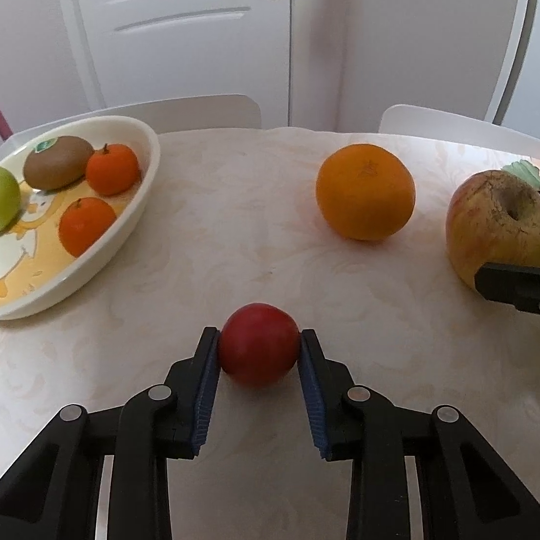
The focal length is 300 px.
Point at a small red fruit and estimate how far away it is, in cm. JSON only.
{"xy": [260, 337], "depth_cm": 10.2}
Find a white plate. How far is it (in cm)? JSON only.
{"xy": [124, 225], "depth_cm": 14.1}
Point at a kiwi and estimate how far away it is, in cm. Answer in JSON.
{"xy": [54, 163], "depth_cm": 17.9}
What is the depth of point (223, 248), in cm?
16.8
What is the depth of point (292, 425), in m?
0.11
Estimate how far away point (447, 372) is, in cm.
11.9
